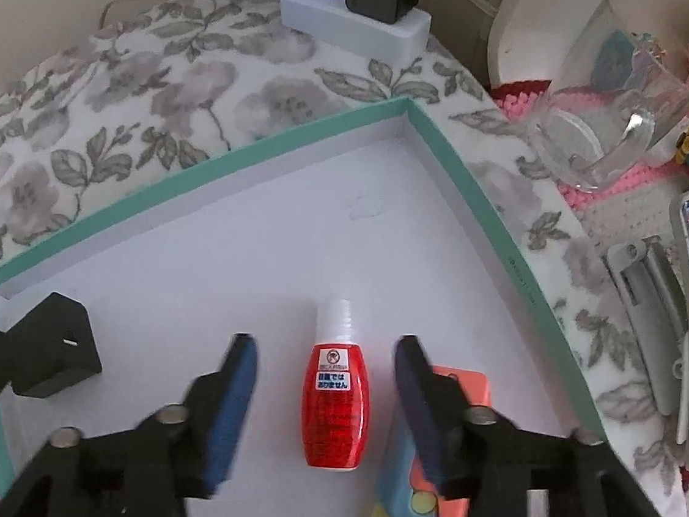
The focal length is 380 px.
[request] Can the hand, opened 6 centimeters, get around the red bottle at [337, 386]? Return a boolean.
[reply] True
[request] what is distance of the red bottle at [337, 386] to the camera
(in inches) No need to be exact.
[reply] I'd say 6 inches.
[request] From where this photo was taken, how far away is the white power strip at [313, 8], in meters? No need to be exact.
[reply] I'd say 0.24 meters.
